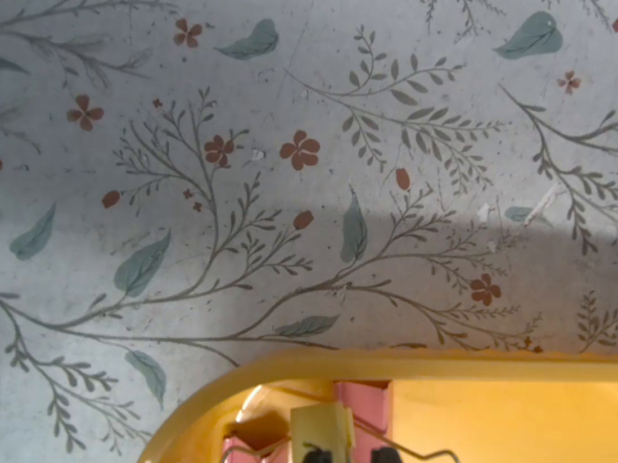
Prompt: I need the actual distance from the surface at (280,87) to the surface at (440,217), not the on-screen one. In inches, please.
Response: 4 in.

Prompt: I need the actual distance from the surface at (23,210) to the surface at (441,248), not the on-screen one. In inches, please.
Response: 7 in.

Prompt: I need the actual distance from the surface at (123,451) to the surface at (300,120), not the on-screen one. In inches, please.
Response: 6 in.

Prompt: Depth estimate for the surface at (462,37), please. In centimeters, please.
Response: 18 cm.

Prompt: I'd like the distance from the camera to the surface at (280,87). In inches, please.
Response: 7 in.

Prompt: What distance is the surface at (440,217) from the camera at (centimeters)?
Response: 17 cm.

